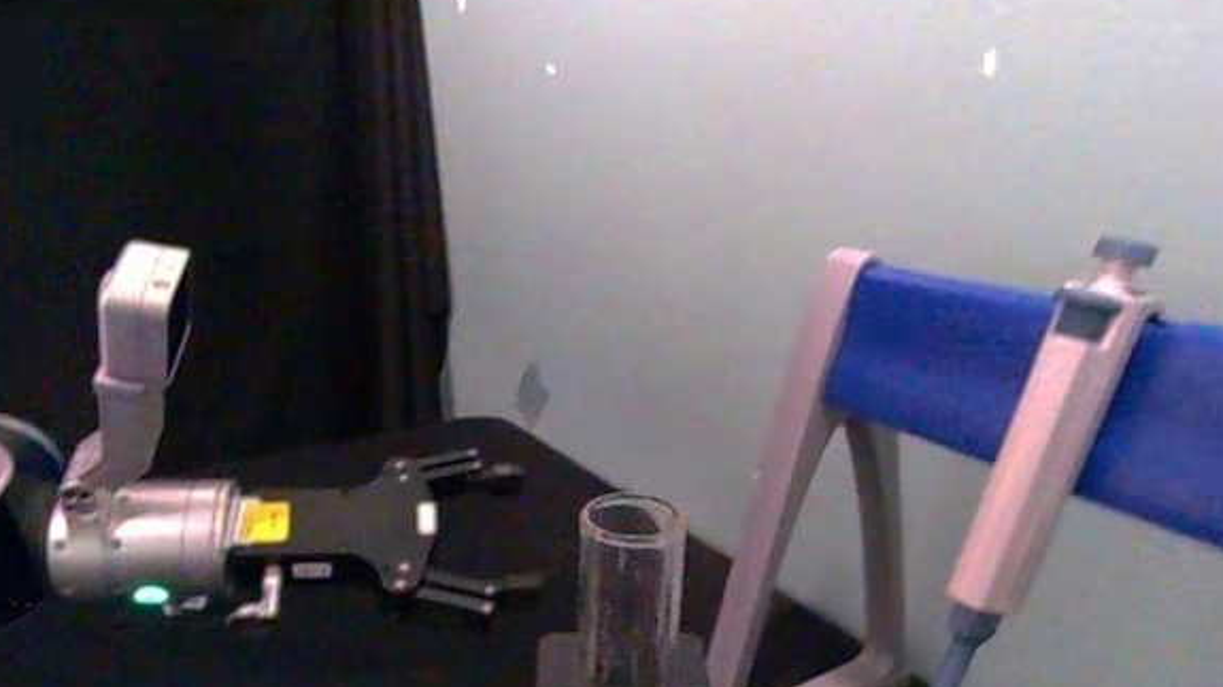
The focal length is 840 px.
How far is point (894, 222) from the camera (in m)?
0.491
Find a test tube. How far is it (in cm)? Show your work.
Position in the image: (632, 562)
Opposite edges: (583, 661), (671, 661)
Size in pixels = 671 − 583 = 88 px
Actual size ≈ 1.4 cm
Depth = focal length × actual size / size in pixels = 840 × 1.4 / 88 = 13.4 cm
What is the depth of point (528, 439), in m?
0.899
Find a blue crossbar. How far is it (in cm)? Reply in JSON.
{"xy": [934, 356], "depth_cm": 35.2}
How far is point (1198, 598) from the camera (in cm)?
38.7
